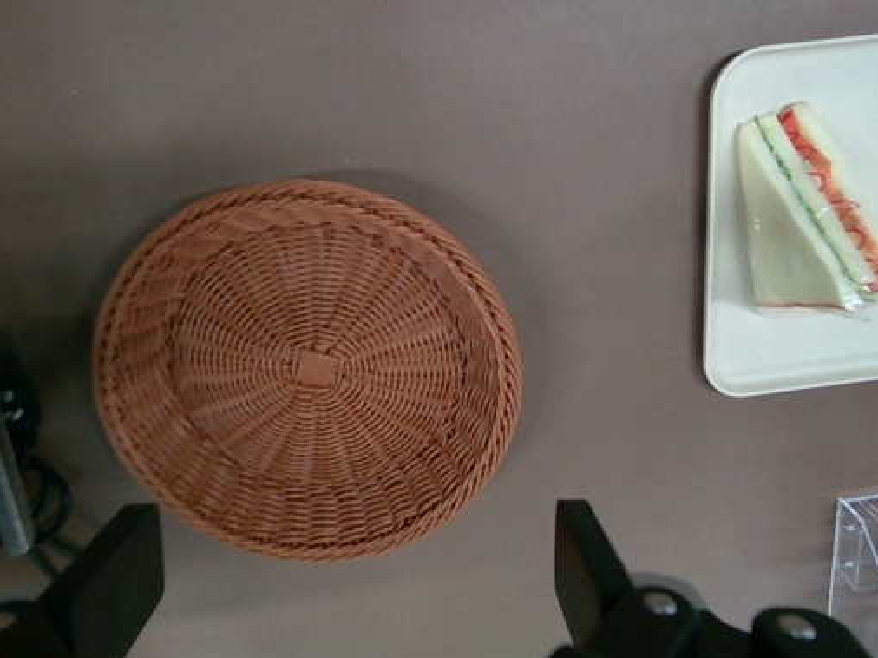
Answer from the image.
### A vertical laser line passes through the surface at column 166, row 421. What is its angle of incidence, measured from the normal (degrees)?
57 deg

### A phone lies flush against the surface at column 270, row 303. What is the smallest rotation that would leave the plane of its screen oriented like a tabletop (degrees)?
5 deg

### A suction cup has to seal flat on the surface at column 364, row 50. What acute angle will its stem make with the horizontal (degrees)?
90 deg

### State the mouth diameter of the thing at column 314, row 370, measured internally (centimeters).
27.2 centimeters

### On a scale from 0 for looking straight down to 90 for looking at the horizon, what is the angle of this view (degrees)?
24 deg

